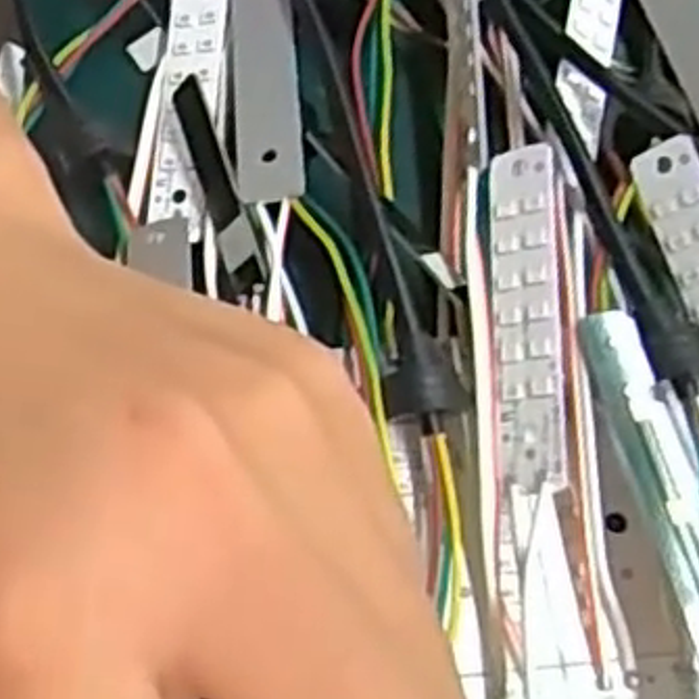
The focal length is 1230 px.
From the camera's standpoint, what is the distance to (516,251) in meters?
0.212

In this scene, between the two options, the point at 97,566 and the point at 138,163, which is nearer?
the point at 97,566

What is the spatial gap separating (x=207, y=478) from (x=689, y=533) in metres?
0.102

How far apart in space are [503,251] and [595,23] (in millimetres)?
61

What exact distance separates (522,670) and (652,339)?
2.23 inches

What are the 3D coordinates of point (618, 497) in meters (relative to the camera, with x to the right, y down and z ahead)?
(0.044, 0.024, 0.209)

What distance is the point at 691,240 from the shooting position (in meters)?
0.218

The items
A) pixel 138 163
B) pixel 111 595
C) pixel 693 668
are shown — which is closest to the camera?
pixel 111 595

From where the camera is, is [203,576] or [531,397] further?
[531,397]

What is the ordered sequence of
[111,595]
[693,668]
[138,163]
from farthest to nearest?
1. [138,163]
2. [693,668]
3. [111,595]

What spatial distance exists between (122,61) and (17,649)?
15.7cm

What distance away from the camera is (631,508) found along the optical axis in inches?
8.21

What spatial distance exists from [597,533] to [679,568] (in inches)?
0.53

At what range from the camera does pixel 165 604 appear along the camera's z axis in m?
0.128

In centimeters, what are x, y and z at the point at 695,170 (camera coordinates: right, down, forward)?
(6.1, -3.2, 21.7)

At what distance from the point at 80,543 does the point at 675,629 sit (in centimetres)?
11.1

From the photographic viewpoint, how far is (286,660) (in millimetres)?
132

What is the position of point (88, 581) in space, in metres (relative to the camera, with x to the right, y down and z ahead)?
(-0.026, 0.023, 0.125)

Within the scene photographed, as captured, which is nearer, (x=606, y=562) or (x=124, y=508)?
(x=124, y=508)

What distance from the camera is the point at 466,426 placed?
21.2 cm

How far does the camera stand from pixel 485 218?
21.7 centimetres

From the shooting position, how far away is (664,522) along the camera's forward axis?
207 mm

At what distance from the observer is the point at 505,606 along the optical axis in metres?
0.202
